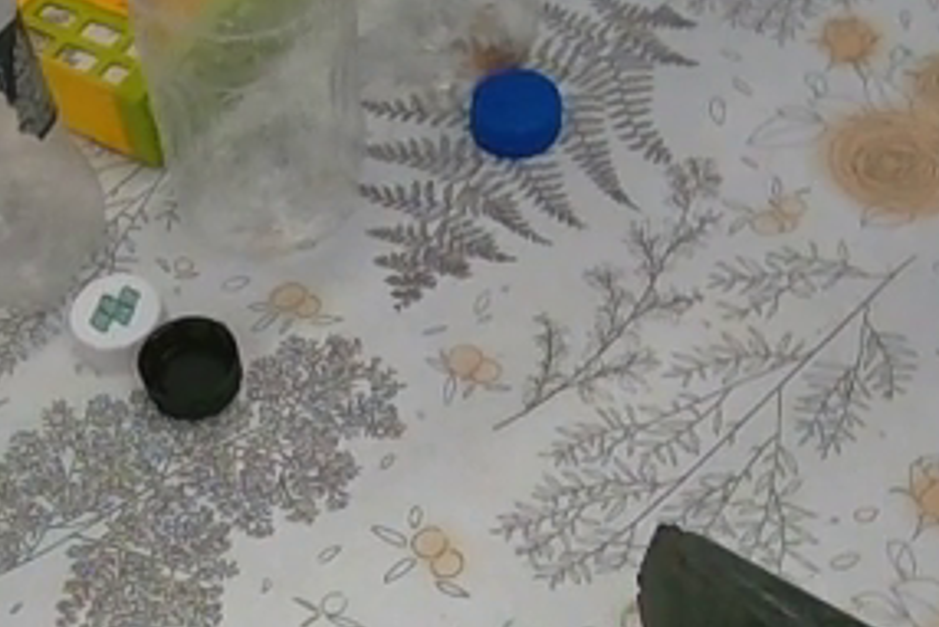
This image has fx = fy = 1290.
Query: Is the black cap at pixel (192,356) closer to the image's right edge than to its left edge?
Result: no
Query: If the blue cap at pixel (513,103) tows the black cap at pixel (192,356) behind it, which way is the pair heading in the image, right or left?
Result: right
